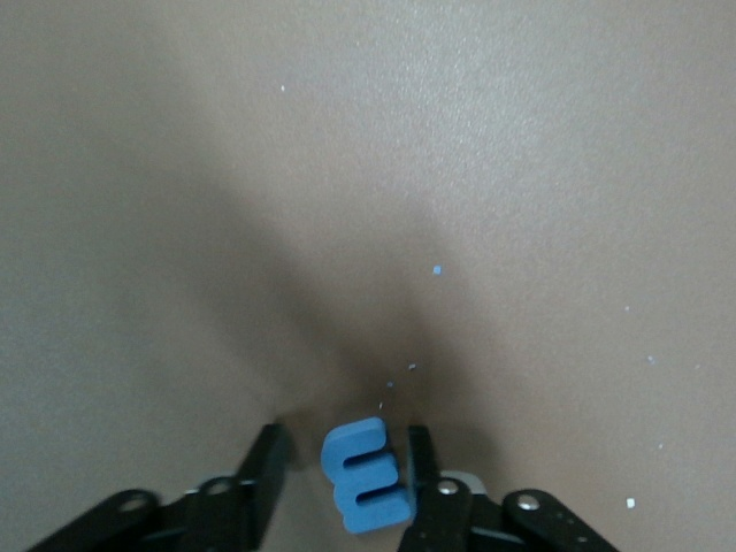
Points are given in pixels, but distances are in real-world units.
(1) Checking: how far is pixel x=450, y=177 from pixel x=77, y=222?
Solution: 0.123 metres
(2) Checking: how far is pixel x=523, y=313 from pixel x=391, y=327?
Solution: 0.043 metres
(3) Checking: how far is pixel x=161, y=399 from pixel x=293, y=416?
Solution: 0.047 metres
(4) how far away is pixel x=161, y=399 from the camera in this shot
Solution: 0.155 metres
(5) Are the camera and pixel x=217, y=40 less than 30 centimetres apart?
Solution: Yes
